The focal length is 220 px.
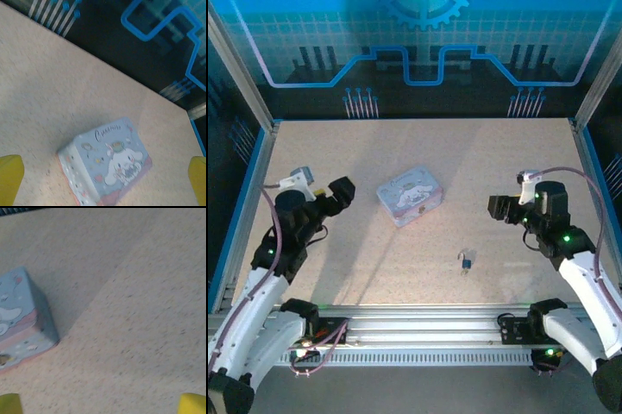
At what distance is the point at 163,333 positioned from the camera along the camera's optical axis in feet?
1.010

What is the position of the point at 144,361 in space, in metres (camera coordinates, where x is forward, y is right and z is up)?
(0.293, 0.057, -0.069)

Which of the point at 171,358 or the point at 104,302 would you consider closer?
the point at 171,358

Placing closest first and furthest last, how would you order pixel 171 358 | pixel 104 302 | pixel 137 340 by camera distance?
1. pixel 171 358
2. pixel 137 340
3. pixel 104 302

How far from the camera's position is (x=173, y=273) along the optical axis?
1.175 ft

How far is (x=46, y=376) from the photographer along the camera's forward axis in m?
0.320

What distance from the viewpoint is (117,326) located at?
33.4 centimetres

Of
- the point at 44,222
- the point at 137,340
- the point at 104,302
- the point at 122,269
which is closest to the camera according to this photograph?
the point at 137,340

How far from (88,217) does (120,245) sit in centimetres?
13.4

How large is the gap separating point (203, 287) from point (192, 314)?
0.162 feet

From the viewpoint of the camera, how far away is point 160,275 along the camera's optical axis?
36.3cm

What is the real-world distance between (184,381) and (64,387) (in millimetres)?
163

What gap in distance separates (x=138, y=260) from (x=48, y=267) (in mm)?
187

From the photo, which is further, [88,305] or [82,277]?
[82,277]

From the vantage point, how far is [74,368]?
31.5 centimetres

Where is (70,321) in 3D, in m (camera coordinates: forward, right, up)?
(0.363, -0.054, -0.017)

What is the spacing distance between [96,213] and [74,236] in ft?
0.256

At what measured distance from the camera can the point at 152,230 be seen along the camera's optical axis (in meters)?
0.425

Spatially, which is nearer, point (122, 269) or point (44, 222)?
point (122, 269)

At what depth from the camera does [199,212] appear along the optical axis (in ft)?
1.363

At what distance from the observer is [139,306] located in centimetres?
34.2

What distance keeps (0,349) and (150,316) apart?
221 mm

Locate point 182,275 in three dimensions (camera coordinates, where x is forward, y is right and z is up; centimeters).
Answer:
(35.1, 12.6, 5.6)
